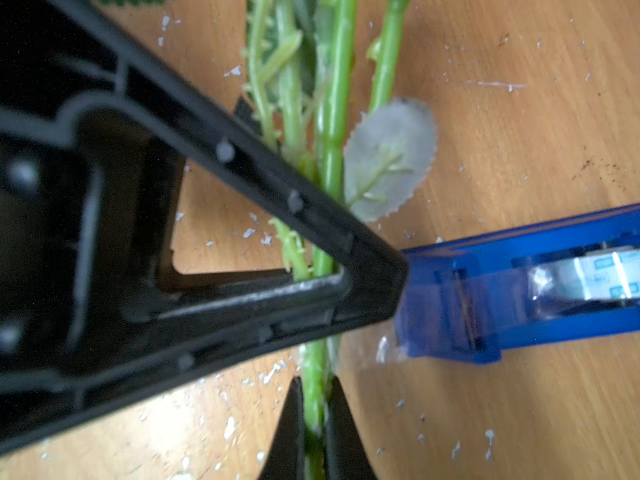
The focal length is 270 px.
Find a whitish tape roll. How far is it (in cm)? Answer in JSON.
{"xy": [621, 274], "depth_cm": 12.7}
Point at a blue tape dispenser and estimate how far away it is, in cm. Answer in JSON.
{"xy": [586, 275], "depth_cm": 13.0}
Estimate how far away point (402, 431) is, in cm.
16.5
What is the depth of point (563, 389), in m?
0.182
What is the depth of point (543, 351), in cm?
18.4
